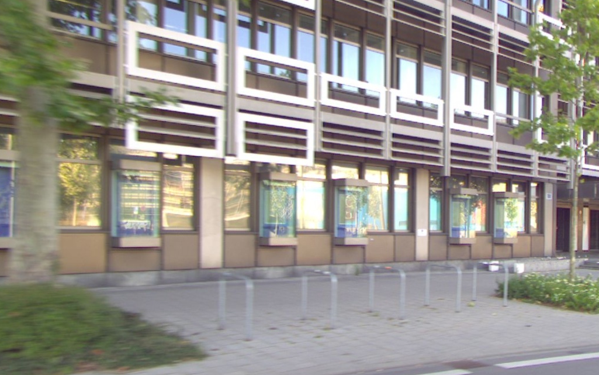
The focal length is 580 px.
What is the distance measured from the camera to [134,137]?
47.1 ft

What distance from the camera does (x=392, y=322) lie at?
370 inches

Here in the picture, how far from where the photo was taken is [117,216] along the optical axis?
45.5ft

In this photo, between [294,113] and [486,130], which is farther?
[486,130]

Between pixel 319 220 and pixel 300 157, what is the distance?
266cm

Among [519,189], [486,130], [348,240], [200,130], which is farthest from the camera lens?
[519,189]

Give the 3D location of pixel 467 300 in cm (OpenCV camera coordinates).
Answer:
(356, 228, 1185)

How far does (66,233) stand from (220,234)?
3544mm

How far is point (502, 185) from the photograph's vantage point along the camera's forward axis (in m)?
23.6

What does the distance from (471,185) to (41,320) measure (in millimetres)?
15832

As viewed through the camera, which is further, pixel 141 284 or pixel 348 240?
pixel 348 240

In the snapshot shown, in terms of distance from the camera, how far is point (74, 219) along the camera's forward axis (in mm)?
13668

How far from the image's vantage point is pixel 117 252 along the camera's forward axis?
45.4 ft

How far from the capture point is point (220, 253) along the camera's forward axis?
49.8ft

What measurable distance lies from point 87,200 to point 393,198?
904 cm

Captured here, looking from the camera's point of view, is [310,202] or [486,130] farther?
[486,130]

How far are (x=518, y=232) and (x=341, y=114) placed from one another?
988 centimetres

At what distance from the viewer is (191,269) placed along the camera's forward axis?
48.6 ft

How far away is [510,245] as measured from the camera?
70.8ft

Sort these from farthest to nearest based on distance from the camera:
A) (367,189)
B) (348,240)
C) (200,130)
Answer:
1. (367,189)
2. (348,240)
3. (200,130)

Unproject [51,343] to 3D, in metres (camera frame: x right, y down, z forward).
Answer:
(-2.73, 1.67, 6.75)

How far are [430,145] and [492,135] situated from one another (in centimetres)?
234

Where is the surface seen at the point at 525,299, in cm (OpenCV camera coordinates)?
(499, 237, 1224)
